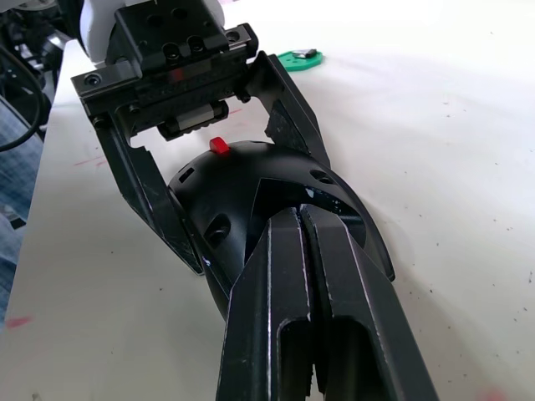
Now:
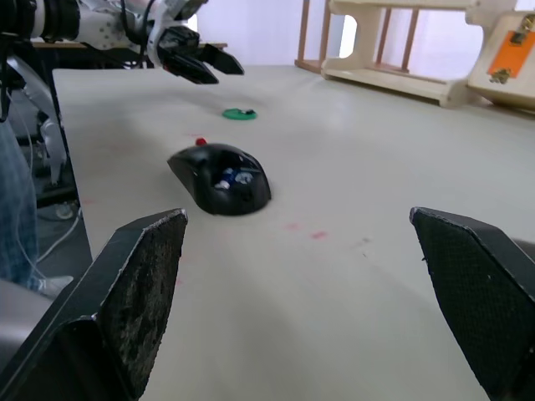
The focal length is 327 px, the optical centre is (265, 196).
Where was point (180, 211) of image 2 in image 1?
on the gripper
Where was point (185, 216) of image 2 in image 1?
on the gripper
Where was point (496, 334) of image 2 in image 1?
on the gripper
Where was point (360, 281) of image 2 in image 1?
out of view
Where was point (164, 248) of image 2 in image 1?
on the gripper
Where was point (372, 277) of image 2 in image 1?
out of view
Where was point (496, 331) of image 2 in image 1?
on the gripper
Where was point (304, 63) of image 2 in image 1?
out of view
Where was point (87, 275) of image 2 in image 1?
on the gripper
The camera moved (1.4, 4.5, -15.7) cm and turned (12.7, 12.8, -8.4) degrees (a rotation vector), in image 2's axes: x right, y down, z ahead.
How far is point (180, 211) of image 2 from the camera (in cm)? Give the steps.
In image 1: it moves with the camera, so can't triangulate
Depth ≈ 9.9 cm
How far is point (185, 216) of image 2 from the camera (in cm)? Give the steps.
In image 1: it moves with the camera, so can't triangulate
Depth ≈ 10.2 cm
